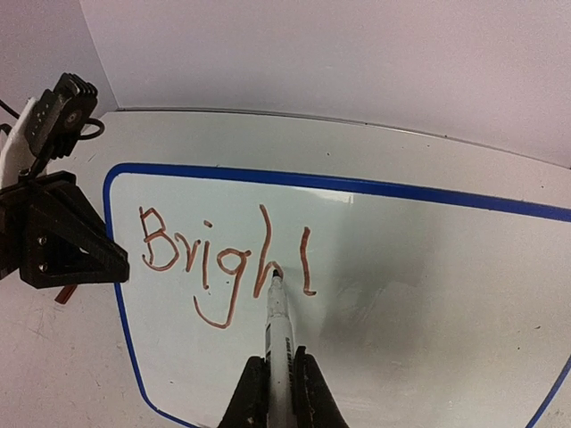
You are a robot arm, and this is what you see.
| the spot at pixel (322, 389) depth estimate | 7.1cm |
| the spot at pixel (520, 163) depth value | 40.5cm |
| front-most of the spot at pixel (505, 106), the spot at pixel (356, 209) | the spot at pixel (356, 209) |
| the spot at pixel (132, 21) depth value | 57.1cm |
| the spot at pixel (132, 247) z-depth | 18.1cm |
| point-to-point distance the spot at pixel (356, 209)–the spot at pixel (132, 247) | 13.9cm |
